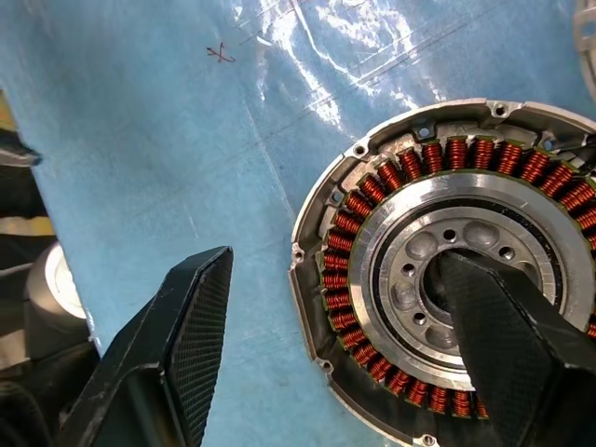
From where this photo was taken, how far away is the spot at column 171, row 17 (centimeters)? 15.2 centimeters
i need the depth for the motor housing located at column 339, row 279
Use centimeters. 12.1 centimeters
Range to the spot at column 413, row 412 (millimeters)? 119 millimeters
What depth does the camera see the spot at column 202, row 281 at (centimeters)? 7.6 centimeters
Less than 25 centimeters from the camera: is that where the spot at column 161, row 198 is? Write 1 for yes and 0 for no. 1
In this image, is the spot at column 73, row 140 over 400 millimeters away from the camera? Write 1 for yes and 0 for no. 0
